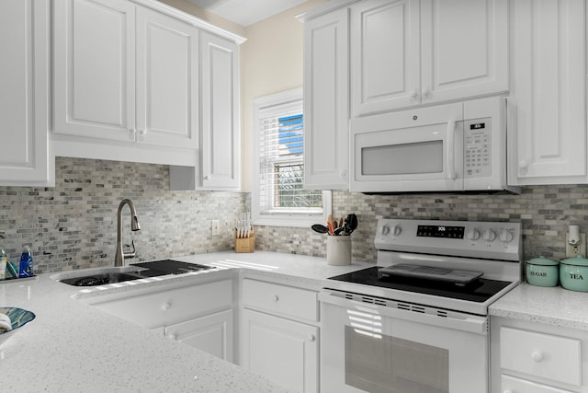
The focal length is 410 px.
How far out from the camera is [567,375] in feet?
4.67

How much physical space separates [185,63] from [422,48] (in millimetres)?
1490

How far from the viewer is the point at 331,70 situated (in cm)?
248

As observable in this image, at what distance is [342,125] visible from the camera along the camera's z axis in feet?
7.95

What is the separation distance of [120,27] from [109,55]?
192 millimetres

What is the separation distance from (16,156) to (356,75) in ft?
5.88

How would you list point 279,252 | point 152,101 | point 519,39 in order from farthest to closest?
point 279,252 → point 152,101 → point 519,39

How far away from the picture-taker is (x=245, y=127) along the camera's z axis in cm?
345

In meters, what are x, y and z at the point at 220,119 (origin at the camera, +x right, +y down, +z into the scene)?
(-0.53, -0.55, 2.91)

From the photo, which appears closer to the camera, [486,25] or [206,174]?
[486,25]

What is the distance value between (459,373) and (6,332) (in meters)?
1.55

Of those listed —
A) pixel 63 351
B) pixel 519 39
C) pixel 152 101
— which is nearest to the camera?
pixel 63 351

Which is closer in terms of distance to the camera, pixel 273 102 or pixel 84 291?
pixel 84 291

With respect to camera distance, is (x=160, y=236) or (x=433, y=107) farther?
(x=160, y=236)

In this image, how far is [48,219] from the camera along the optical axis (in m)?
2.32

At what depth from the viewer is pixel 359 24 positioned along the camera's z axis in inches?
93.0

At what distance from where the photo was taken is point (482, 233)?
2104 mm

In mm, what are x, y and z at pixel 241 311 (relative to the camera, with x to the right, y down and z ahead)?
(-327, 711, 2535)

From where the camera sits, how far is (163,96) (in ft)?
8.34

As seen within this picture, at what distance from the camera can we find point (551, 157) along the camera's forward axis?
1.75 m

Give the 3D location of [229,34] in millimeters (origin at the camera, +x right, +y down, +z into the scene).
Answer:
(-464, -1158, 2932)

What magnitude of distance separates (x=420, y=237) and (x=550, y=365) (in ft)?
3.06

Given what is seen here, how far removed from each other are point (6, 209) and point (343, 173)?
72.3 inches
